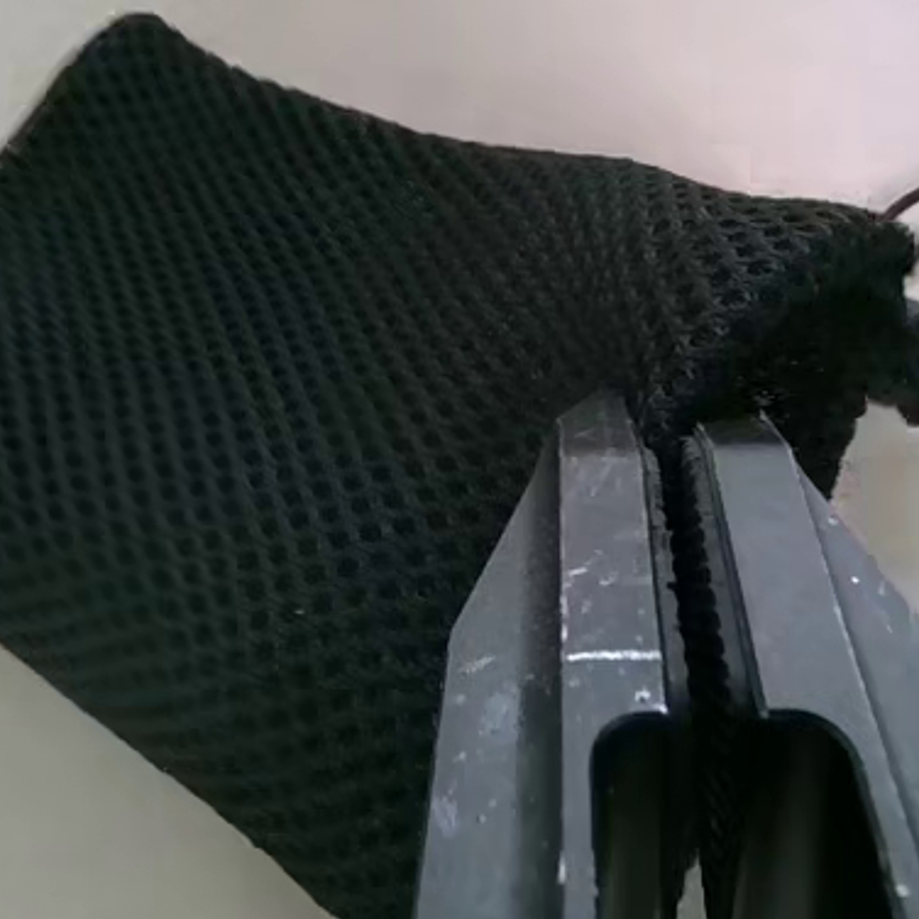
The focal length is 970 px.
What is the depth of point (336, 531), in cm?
10.1
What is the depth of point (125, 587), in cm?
10.4
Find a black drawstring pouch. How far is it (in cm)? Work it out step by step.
Location: (194, 411)
Edge pixels: (136, 748), (560, 155)
Size in the image = √((560 − 136)² + (748 − 155)²) = 729 px
True size ≈ 8.2 cm
Depth = focal length × true size / size in the image = 970 × 8.2 / 729 = 10.9 cm
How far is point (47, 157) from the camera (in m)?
0.137
